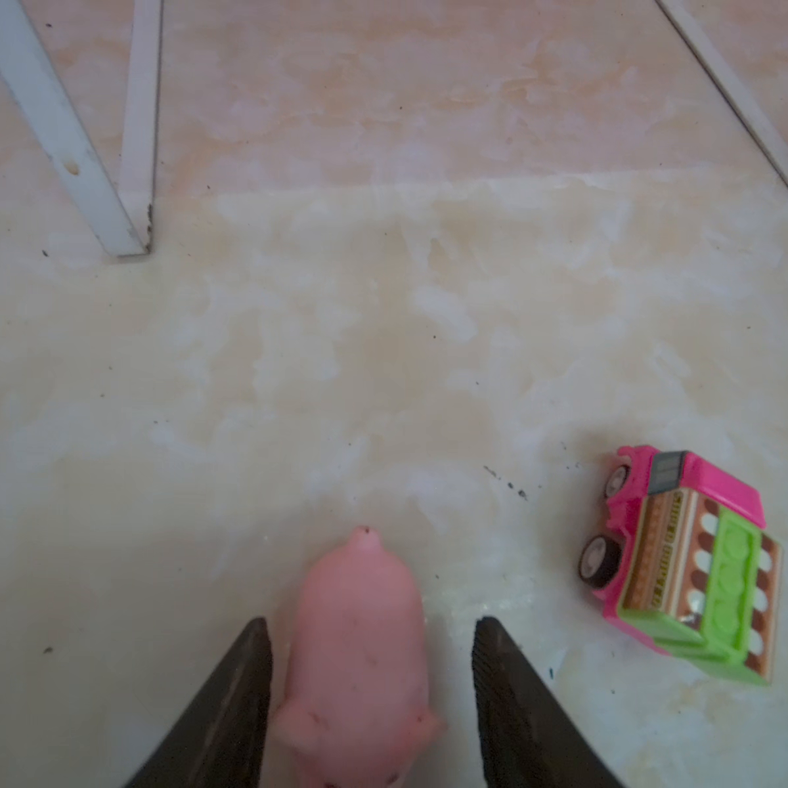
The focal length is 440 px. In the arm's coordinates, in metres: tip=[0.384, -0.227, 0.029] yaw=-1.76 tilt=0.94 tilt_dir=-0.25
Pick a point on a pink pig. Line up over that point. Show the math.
Pink pig: at (355, 720)
Going straight down, the gripper lands at: (371, 639)
Error right in the picture ≈ -0.004 m
Error up in the picture ≈ -0.012 m
Picture right, in the arm's axes = (cos(yaw), sin(yaw)) = (cos(-1.76), sin(-1.76)) = (-0.188, -0.982)
Picture up, in the arm's axes = (-sin(yaw), cos(yaw)) = (0.982, -0.188)
Move = error right × picture right + error up × picture up = -0.004 × (-0.188, -0.982) + (-0.012) × (0.982, -0.188) = (-0.011, 0.006) m
New position = tip + move = (0.384, -0.227) + (-0.011, 0.006) = (0.373, -0.221) m
Distance to move = √((-0.011)² + 0.006²) = 0.013 m
Lined up before the move (within 0.02 m)? 0.013 < 0.02, so yes
